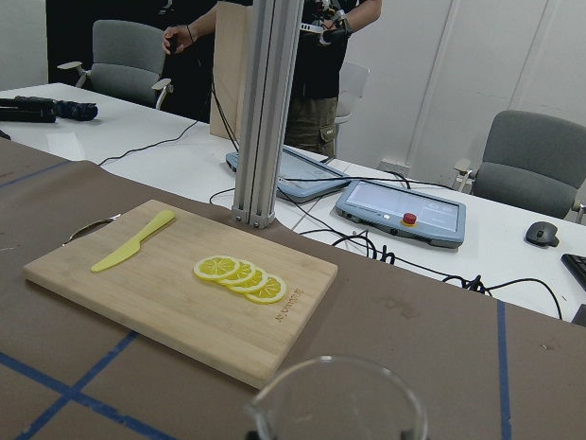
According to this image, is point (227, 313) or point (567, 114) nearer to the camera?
point (227, 313)

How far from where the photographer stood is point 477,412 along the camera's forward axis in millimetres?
456

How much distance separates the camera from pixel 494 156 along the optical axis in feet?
6.562

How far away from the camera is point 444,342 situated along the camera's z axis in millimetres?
545

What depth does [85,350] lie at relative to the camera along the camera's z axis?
17.92 inches

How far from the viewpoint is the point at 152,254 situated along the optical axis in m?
0.589

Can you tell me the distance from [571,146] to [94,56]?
2571 millimetres

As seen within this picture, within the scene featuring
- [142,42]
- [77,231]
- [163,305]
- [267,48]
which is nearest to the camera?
[163,305]

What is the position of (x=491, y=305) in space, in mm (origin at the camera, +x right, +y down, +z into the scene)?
(287, 123, 629)

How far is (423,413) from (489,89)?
2.194 metres

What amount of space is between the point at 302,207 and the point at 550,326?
1.905ft

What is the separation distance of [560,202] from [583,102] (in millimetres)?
649

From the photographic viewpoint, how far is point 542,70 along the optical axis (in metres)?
2.127

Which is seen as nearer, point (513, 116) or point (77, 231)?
point (77, 231)

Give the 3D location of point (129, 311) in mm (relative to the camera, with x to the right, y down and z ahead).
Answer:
(-181, 102, 489)

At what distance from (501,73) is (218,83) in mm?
1578

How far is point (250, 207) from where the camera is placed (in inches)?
27.60

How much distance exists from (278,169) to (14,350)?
0.406 meters

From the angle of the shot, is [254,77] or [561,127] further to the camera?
[561,127]

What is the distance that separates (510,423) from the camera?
0.449 meters

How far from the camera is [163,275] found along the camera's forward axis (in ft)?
1.811

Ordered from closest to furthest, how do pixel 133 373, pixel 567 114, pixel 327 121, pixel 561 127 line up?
pixel 133 373
pixel 327 121
pixel 561 127
pixel 567 114

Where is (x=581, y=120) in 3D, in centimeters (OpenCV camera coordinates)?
(144.7, -49.8, 216.2)
